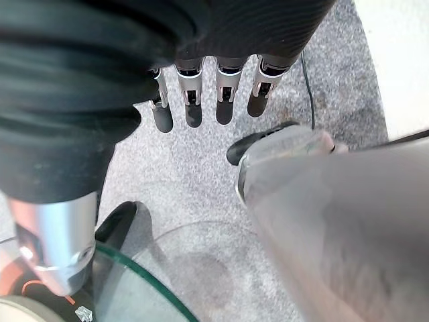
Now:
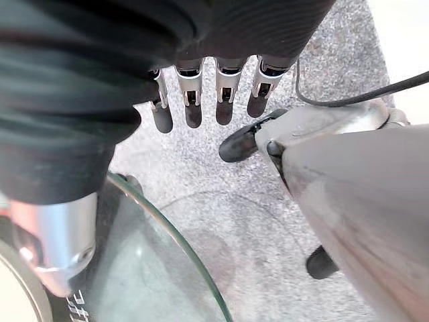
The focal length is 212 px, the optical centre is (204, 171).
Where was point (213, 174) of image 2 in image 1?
[217, 206]
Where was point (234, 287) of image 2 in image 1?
[231, 304]
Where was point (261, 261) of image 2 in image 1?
[258, 284]
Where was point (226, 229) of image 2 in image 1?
[227, 255]
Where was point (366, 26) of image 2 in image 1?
[370, 83]
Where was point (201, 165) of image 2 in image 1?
[206, 197]
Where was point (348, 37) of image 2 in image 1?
[351, 92]
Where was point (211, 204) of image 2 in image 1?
[214, 232]
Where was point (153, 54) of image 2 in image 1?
on the gripper
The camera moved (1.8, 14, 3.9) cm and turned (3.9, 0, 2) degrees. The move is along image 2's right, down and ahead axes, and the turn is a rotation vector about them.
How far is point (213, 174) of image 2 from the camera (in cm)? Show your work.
Same point in image 1: (217, 206)
Lens distortion: small
Corrected for the turn = (217, 206) rotated by (-3.9, 0, -2) degrees = (219, 221)
Shift in y = 221 − 174 = 47 px
Pixels from centre = 221 − 171 = 50 px
Depth = (focal length × move down − pixels from centre × move ahead) ÷ shift = (212 × 14 − 50 × 3.9) ÷ 47 = (2968 − 195) ÷ 47 = 2773 ÷ 47 = 59.0 cm
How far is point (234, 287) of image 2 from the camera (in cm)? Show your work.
Same point in image 1: (231, 304)
Lens distortion: small
Corrected for the turn = (231, 304) rotated by (-3.9, 0, -2) degrees = (237, 324)
Shift in y = 324 − 287 = 37 px
Pixels from centre = 324 − 171 = 153 px
Depth = (focal length × move down − pixels from centre × move ahead) ÷ shift = (212 × 14 − 153 × 3.9) ÷ 37 = (2968 − 596.7) ÷ 37 = 2371.3 ÷ 37 = 64.1 cm
